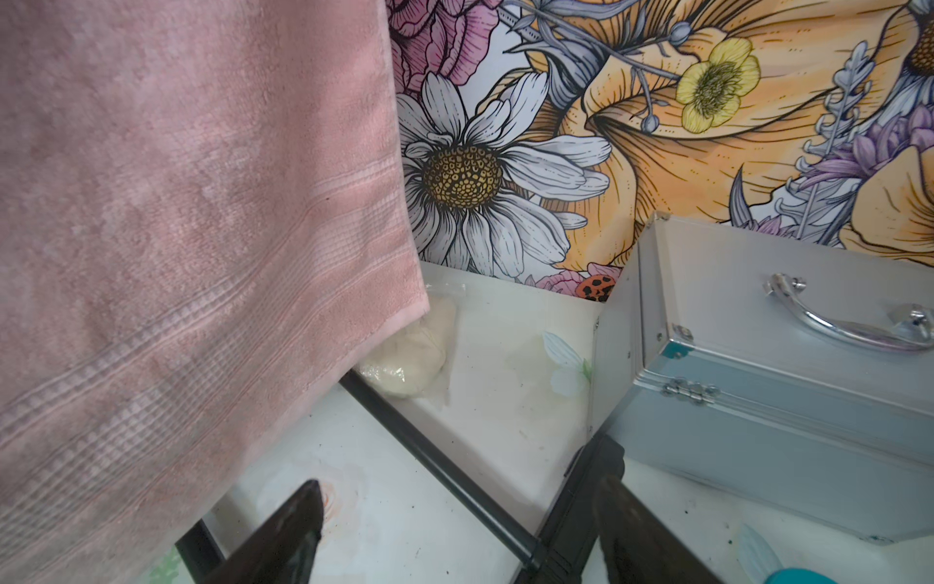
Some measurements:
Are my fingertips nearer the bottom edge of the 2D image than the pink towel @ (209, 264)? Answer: Yes.
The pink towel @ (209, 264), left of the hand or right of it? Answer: Left.
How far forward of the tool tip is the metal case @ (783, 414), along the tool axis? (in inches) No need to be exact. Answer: 4 in.
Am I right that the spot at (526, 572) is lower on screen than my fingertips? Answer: Yes.
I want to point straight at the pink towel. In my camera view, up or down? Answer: Up.
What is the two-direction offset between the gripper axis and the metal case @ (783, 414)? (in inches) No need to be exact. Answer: 9 in right, 3 in down.
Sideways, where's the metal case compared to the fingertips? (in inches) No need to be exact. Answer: 9 in right.
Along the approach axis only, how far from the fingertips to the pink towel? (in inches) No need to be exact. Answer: 3 in.
